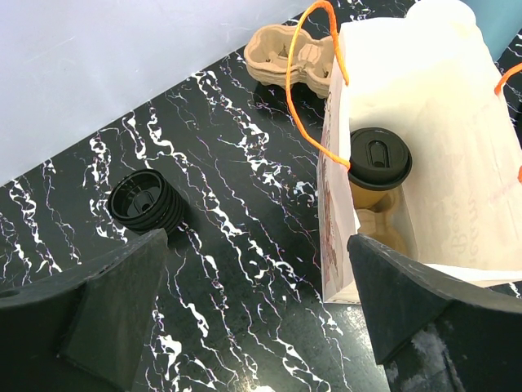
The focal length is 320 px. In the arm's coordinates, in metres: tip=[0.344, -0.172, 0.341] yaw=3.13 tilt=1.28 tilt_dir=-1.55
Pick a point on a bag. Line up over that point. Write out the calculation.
Bag: pixel (425, 85)
Spot straight below the gripper: (285, 304)
Error right in the picture ≈ 0.156 m
Error up in the picture ≈ 0.197 m
Picture right, in the arm's axes = (cos(yaw), sin(yaw)) = (cos(3.13), sin(3.13)) = (-1.000, 0.012)
Picture up, in the arm's axes = (-sin(yaw), cos(yaw)) = (-0.012, -1.000)
Move = error right × picture right + error up × picture up = 0.156 × (-1.000, 0.012) + 0.197 × (-0.012, -1.000) = (-0.158, -0.195) m
Target = tip + move = (0.344, -0.172) + (-0.158, -0.195) = (0.186, -0.367) m
Distance to move = √((-0.158)² + (-0.195)²) = 0.251 m
Lined up before moving (within 0.02 m)? 0.251 ≥ 0.02, so no
